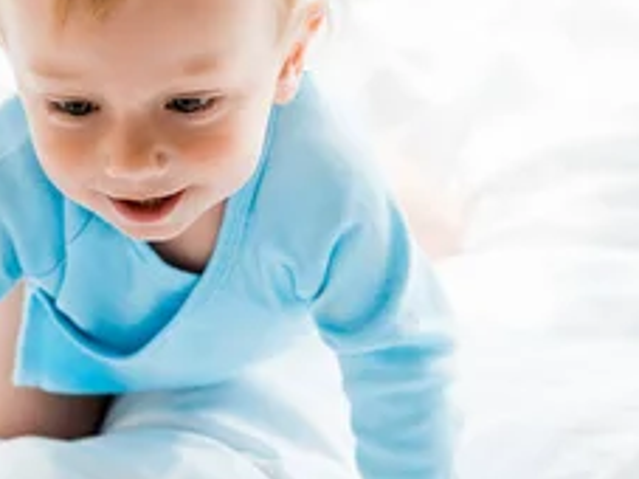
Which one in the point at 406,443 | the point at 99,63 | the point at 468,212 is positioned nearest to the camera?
the point at 99,63

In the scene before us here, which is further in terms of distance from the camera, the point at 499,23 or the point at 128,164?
the point at 499,23

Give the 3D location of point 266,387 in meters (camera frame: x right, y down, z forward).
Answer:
(-0.03, 0.09, 1.12)

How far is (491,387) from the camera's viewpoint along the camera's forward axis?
1090 millimetres

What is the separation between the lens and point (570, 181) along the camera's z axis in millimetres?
1270

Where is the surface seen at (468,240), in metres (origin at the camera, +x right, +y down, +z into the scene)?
(0.10, 0.00, 1.25)

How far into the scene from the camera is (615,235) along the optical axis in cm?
121

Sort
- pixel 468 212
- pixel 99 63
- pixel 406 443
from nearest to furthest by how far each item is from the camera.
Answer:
pixel 99 63 < pixel 406 443 < pixel 468 212

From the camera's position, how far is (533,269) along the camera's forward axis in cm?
118

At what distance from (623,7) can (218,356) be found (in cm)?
55

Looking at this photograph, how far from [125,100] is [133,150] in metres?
0.02

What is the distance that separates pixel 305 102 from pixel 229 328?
0.14m

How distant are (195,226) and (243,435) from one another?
5.7 inches

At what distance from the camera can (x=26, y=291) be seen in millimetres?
1068

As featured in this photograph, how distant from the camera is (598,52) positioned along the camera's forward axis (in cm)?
141

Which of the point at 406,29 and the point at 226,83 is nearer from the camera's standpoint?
the point at 226,83

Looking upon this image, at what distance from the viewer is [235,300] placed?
101cm

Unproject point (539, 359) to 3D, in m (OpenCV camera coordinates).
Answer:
(0.13, 0.07, 1.10)

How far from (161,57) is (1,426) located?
36cm

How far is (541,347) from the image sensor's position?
1.12m

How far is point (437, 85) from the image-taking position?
1393mm

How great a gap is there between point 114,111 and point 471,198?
0.49 m
